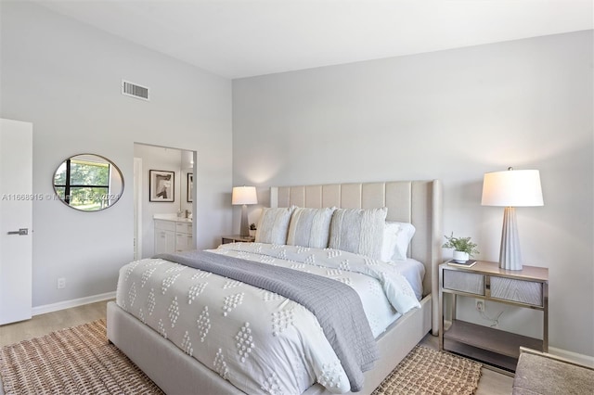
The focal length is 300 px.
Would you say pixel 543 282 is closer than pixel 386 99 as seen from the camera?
Yes

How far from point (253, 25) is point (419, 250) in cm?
274

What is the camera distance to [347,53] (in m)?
3.32

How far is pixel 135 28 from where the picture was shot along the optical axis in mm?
3277

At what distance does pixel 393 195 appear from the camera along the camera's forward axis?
3068 millimetres

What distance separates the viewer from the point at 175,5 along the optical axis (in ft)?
9.02

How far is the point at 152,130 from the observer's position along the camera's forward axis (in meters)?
3.92

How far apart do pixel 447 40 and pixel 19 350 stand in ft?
14.6

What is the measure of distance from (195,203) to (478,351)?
12.2 feet

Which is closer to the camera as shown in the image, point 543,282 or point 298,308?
point 298,308

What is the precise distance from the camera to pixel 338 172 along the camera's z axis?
11.8 feet

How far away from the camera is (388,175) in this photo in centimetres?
322

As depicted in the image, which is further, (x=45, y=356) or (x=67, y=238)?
(x=67, y=238)

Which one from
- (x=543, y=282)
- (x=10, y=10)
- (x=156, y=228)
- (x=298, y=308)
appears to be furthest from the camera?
(x=156, y=228)

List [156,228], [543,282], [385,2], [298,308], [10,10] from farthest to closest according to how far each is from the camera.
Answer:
[156,228] → [10,10] → [385,2] → [543,282] → [298,308]

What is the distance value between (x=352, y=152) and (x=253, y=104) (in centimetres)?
183

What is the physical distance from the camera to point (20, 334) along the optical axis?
2656mm

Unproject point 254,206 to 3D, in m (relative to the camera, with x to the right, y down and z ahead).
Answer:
(-0.63, 0.13, 4.48)

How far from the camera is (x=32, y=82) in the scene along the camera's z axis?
3.03 metres

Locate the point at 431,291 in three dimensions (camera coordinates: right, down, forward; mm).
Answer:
(1228, 863, 2764)

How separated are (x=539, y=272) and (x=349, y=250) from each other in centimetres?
141

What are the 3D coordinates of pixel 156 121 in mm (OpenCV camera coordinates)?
(-1842, -991, 3953)

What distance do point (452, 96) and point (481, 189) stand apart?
36.0 inches
